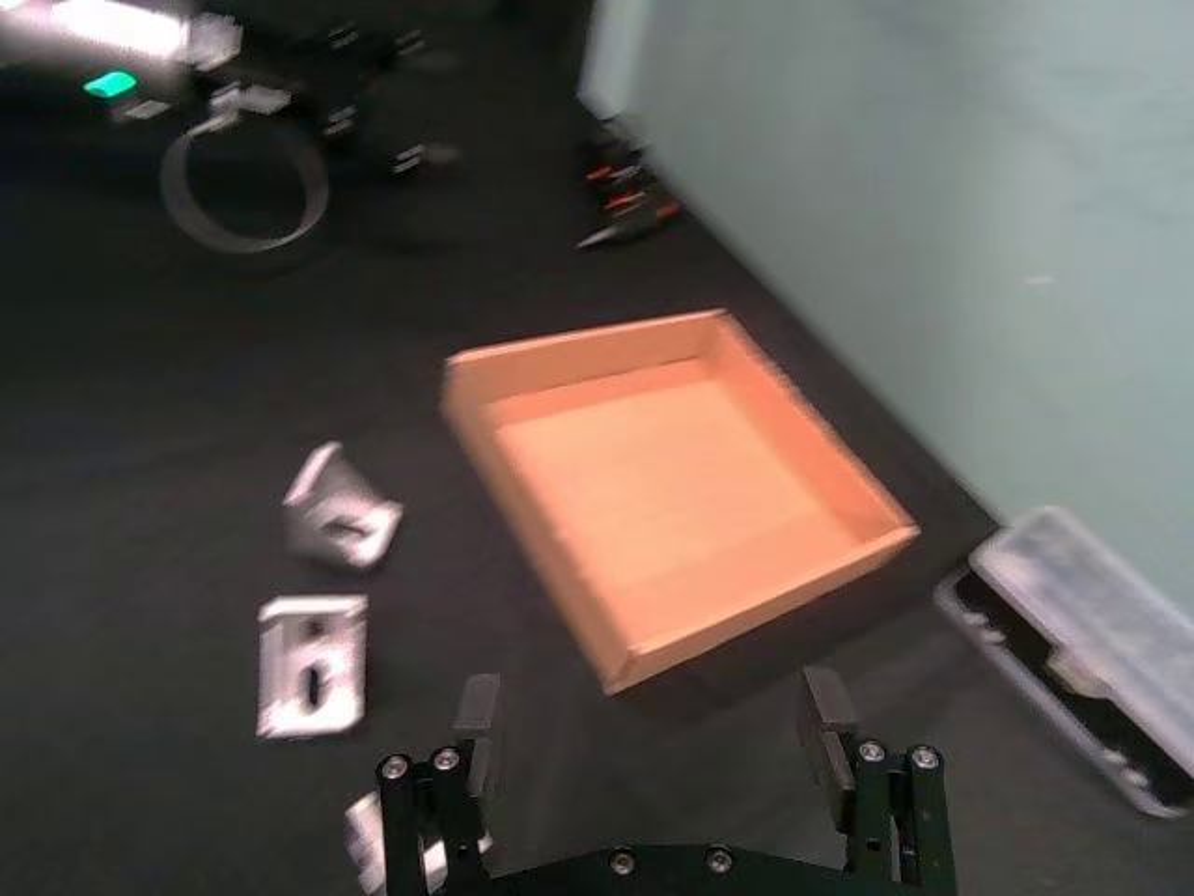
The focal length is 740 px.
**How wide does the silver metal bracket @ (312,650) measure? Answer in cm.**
approx. 4.0cm

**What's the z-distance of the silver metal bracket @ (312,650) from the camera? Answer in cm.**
approx. 30.8cm

